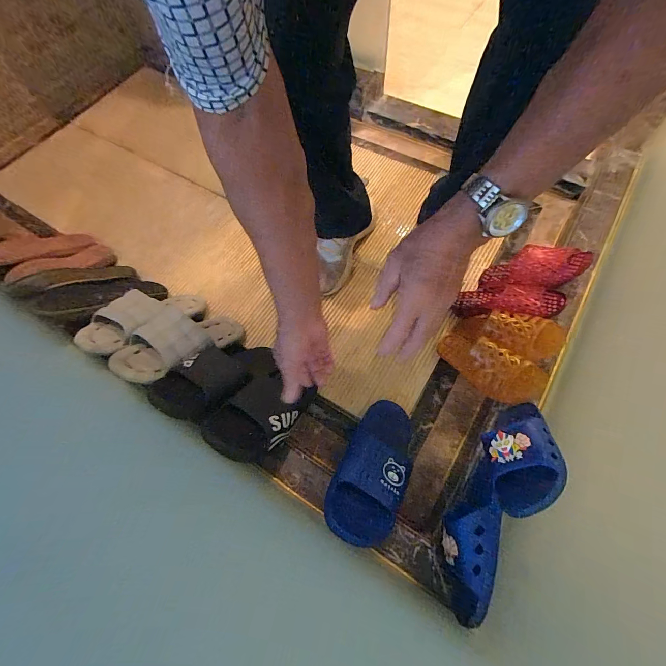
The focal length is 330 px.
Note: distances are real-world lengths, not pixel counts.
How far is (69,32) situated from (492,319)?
164.4 centimetres

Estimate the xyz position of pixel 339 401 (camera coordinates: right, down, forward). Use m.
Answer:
(0.014, 0.137, 0.659)

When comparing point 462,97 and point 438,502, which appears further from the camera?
point 462,97

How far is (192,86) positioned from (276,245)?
6.17 inches

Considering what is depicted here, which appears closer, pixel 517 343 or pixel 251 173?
pixel 251 173

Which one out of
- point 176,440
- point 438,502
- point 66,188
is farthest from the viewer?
point 66,188

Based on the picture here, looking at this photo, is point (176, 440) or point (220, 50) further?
point (176, 440)

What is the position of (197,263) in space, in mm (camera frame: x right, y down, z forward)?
(-348, -179, 843)

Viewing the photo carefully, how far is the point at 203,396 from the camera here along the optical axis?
0.56 metres

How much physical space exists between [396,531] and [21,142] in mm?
1733

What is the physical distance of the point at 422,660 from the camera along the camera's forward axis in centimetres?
39.5

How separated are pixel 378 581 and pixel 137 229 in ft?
3.49

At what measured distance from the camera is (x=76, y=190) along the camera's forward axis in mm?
1038

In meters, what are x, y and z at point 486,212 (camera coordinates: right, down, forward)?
(0.140, -0.110, 0.300)

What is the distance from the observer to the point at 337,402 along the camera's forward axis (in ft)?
2.16

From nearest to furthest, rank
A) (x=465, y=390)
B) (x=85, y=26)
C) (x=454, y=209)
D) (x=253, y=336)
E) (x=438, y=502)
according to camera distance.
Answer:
(x=454, y=209) → (x=438, y=502) → (x=465, y=390) → (x=253, y=336) → (x=85, y=26)

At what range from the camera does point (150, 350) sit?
605 millimetres

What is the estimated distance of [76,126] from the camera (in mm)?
1120

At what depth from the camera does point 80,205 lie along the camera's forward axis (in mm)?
1014

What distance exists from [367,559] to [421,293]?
39.6 cm

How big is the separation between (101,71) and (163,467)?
162.3cm

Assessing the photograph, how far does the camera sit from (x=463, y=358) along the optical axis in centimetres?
62.1

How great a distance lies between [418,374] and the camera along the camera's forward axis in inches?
26.75
